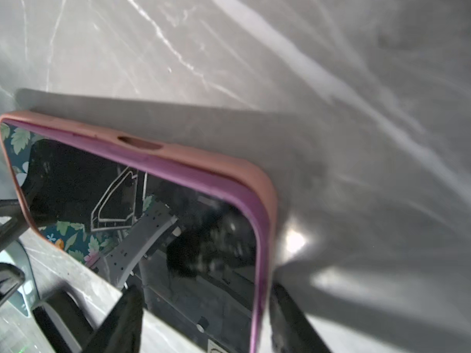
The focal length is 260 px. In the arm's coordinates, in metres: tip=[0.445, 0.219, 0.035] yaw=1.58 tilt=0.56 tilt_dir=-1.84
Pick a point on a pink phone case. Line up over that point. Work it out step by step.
Pink phone case: at (202, 166)
Going straight down, the gripper lands at: (200, 295)
Gap right in the image ≈ 0.000 m
Gap up in the image ≈ 0.047 m
Image right, in the arm's axes = (cos(yaw), sin(yaw)) = (cos(1.58), sin(1.58)) = (-0.009, 1.000)
Image up, in the arm's axes = (-sin(yaw), cos(yaw)) = (-1.000, -0.009)
Move = gap right × image right + gap up × image up = 0.000 × (-0.009, 1.000) + 0.047 × (-1.000, -0.009) = (-0.047, 0.000) m
Goal = tip + move = (0.445, 0.219) + (-0.047, 0.000) = (0.398, 0.219) m
Distance to move = √((-0.047)² + 0.000²) = 0.047 m
Lined up already (within 0.02 m)? 0.047 ≥ 0.02, so no
